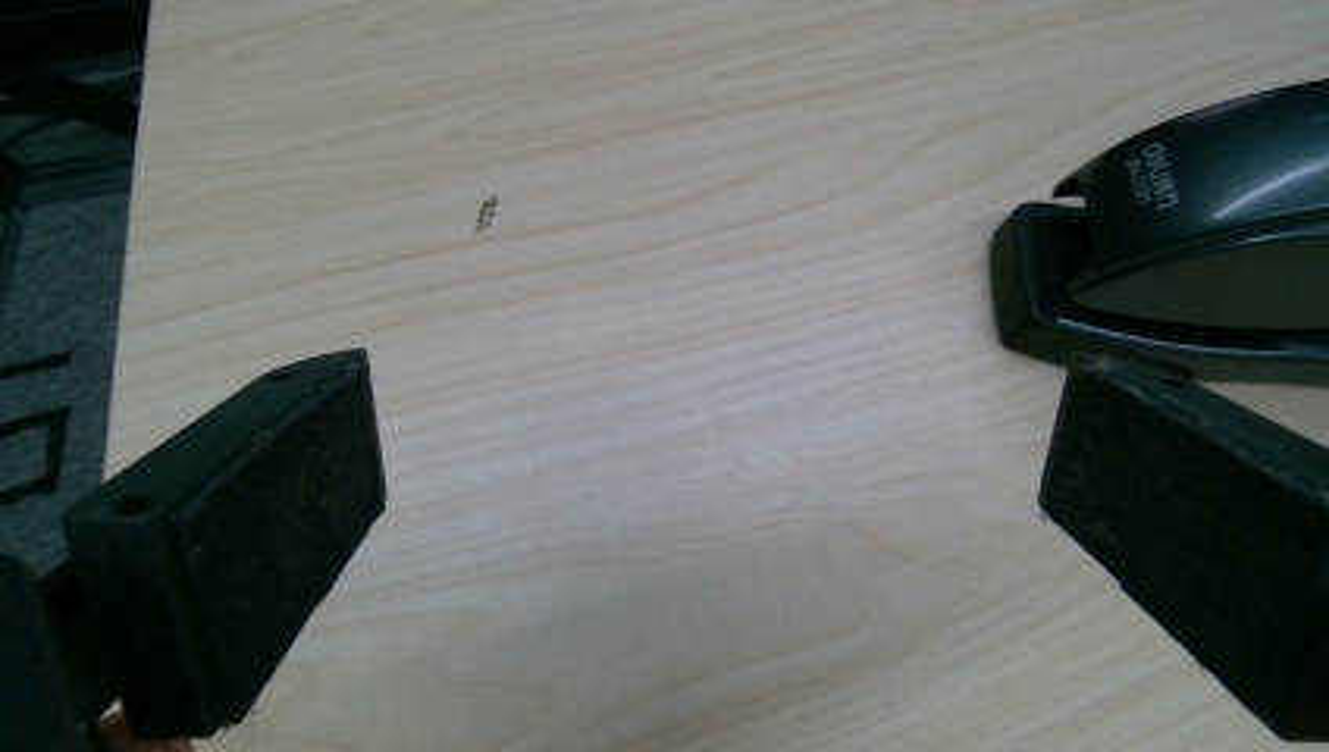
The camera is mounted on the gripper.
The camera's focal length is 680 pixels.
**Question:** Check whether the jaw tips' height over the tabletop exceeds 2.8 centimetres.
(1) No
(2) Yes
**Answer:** (2)

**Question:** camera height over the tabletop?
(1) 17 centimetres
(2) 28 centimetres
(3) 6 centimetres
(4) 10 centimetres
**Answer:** (1)

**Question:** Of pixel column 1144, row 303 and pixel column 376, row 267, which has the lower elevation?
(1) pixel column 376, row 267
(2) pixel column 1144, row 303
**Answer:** (1)

